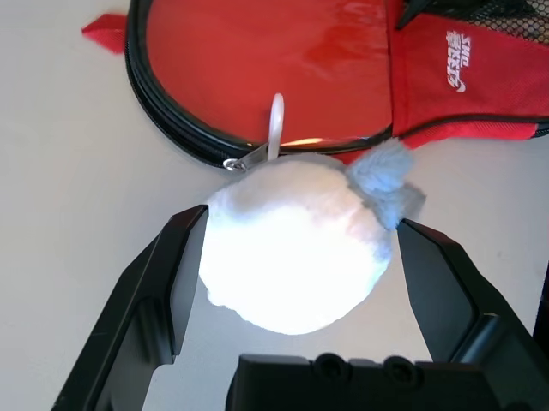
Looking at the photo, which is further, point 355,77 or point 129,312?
point 355,77

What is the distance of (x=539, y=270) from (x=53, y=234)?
0.284 meters

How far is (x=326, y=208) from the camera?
0.128 m

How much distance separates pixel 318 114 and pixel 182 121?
7.9cm

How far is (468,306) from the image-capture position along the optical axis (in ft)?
0.266

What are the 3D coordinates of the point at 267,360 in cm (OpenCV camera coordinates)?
(-0.1, 2.8, 6.1)

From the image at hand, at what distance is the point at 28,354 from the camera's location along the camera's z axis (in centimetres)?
17.1

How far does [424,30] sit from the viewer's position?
21.5 cm

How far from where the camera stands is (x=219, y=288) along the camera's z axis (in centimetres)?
14.0

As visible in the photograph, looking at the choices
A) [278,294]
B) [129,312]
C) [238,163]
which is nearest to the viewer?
[129,312]

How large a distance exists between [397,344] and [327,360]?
15.2cm

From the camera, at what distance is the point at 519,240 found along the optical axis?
0.676 ft

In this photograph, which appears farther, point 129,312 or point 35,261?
point 35,261

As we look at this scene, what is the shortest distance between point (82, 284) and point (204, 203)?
7.8 centimetres

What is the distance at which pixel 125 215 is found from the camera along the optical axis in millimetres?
191

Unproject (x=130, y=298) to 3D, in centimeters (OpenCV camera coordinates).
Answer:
(-3.3, 2.1, 7.7)

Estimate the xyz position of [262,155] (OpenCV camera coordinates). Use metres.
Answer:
(-0.006, -0.029, 0.187)

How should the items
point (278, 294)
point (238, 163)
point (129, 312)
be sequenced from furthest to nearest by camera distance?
point (238, 163)
point (278, 294)
point (129, 312)

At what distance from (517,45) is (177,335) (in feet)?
0.864

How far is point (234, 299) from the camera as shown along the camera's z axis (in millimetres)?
139

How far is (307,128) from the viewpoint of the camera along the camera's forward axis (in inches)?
7.84
